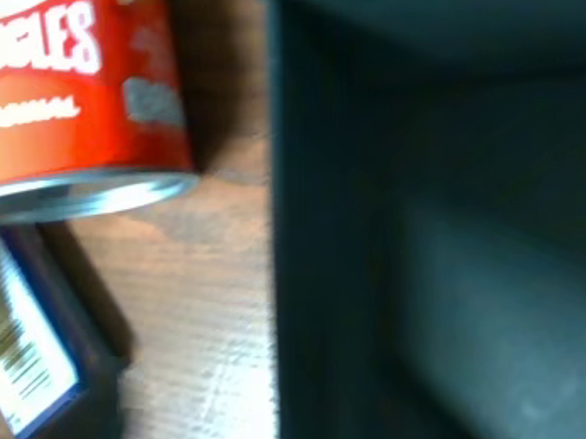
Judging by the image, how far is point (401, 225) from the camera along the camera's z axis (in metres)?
0.153

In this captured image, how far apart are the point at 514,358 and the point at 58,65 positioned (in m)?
0.132

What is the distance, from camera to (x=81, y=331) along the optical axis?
0.177 meters

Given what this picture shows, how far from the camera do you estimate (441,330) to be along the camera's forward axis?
0.150 m

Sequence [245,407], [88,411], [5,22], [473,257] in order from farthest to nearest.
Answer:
[245,407] > [473,257] > [5,22] > [88,411]

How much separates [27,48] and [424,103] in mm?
100

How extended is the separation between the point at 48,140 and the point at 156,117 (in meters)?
0.027

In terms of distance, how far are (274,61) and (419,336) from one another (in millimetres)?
93

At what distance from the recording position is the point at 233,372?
17.2cm

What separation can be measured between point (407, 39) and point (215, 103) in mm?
77

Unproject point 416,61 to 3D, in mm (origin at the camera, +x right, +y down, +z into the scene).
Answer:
(28, -36, 125)

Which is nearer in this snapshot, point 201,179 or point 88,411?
point 88,411

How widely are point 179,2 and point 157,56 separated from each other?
5.0 cm

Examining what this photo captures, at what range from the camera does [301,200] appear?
0.322ft

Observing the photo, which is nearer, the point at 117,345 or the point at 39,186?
the point at 39,186

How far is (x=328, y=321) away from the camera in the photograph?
11.1 cm

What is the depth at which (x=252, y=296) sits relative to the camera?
0.169 metres

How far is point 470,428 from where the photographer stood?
0.148 m

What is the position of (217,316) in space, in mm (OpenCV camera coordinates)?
(-24, 31, 173)

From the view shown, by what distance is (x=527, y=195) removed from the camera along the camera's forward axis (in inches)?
5.60

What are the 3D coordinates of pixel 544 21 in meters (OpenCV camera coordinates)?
(0.047, -0.037, 0.105)

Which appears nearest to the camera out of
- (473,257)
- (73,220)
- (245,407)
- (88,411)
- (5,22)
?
(88,411)

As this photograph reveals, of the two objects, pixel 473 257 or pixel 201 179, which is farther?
pixel 201 179
